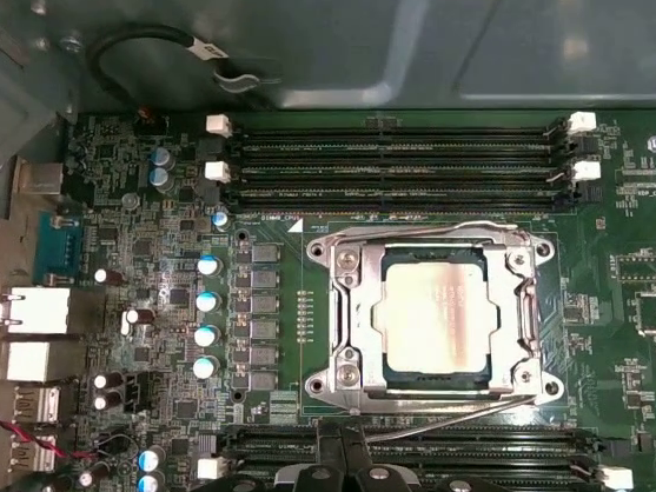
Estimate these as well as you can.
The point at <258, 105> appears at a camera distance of 207 millimeters.
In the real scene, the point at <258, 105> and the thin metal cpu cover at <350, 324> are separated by 104 millimeters, point to point.
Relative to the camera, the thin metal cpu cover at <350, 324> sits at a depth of 186 millimeters.
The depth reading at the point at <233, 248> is 197 millimeters.
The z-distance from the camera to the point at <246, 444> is 179 millimeters.
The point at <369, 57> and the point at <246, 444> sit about 156 millimeters from each other.
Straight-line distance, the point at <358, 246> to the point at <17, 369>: 135 millimeters.
